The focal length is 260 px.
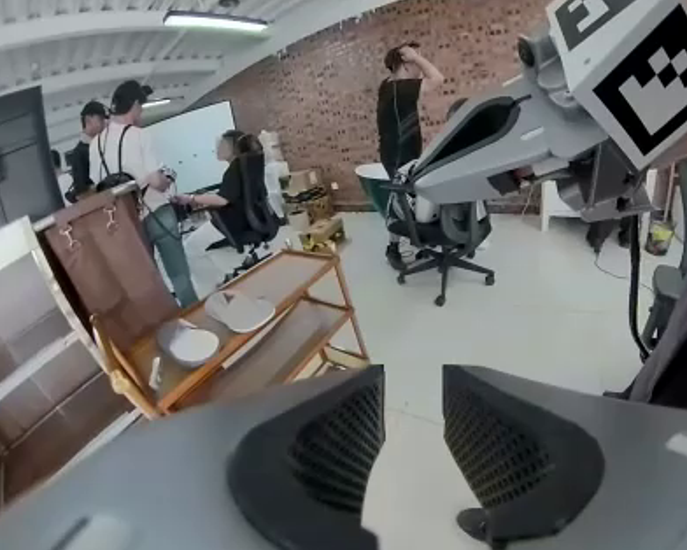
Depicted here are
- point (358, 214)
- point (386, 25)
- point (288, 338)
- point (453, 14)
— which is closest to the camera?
point (288, 338)

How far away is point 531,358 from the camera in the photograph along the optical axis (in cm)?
101.5

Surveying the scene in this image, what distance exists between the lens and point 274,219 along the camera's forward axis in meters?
2.265

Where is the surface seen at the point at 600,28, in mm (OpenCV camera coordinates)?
(94, -97, 44)

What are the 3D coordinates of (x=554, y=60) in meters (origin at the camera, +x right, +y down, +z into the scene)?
(0.108, -0.118, 0.084)

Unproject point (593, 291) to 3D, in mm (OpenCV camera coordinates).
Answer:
(1492, 154, 1159)

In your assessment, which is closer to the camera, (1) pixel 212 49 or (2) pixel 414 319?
(2) pixel 414 319

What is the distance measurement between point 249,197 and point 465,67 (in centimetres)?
248.5

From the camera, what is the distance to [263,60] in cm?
352.3

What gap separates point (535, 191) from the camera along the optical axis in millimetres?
2115

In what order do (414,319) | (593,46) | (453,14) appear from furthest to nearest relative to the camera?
1. (453,14)
2. (414,319)
3. (593,46)

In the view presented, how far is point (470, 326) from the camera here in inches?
51.79

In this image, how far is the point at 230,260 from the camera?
7.809ft

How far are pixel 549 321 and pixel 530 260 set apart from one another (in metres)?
0.677

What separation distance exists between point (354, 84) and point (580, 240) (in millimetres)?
3154

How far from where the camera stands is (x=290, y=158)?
4.134 m

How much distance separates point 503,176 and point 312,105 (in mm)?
4071

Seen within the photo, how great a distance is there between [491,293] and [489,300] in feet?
0.251

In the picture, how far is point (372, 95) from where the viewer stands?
282.5 centimetres

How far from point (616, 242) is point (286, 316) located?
2.458m

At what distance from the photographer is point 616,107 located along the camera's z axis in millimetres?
55

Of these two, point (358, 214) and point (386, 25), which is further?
point (358, 214)
